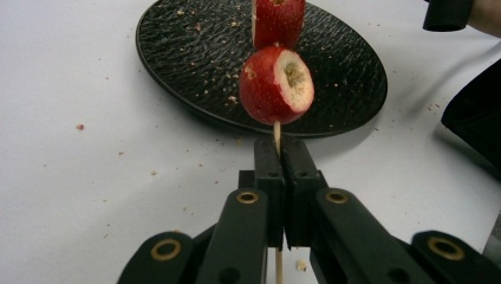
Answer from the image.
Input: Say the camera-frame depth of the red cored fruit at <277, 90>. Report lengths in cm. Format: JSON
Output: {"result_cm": 8.6}
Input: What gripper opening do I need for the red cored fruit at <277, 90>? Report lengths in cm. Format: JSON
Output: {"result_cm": 2.6}
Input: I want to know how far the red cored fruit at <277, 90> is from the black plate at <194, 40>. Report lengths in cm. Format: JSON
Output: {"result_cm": 15.7}
